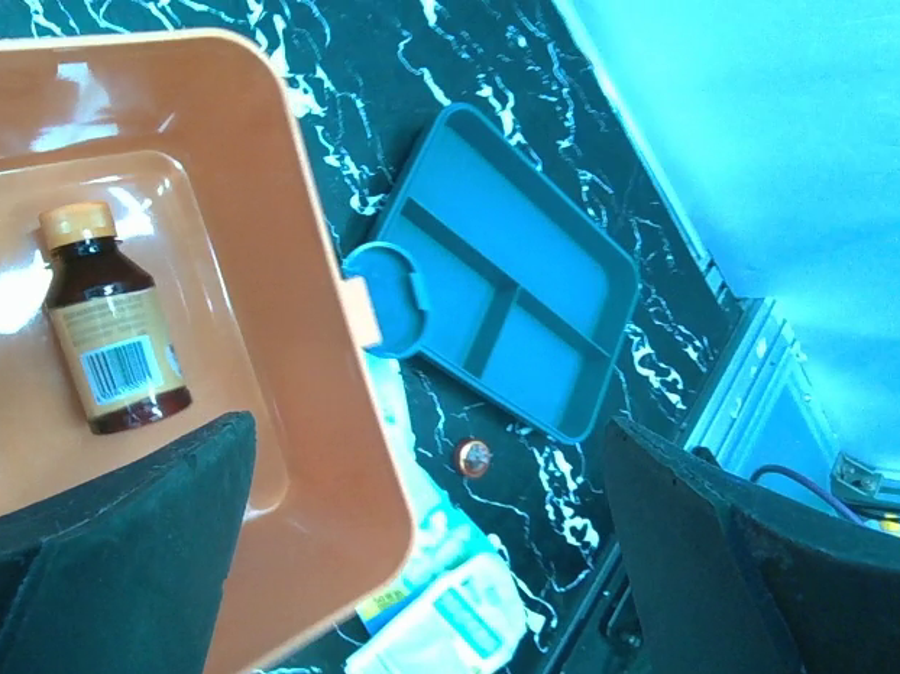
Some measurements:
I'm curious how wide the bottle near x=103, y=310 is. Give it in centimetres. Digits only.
4.3
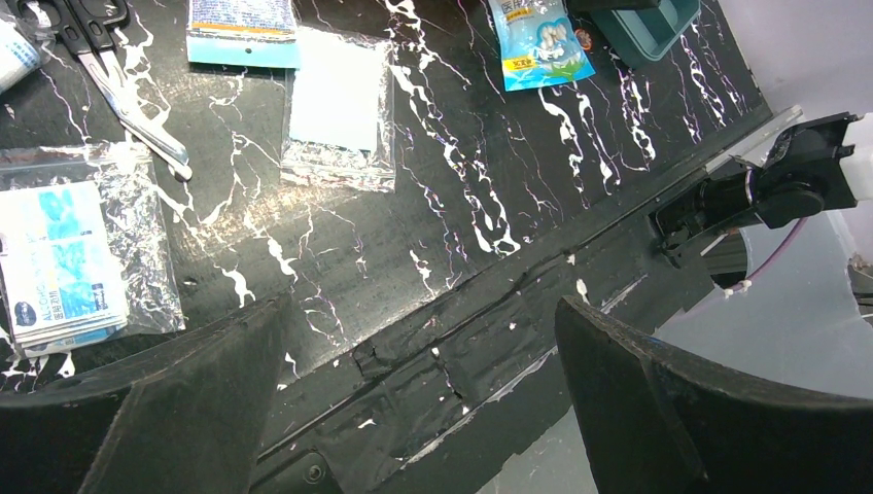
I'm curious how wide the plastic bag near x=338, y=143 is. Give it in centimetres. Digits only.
8.5
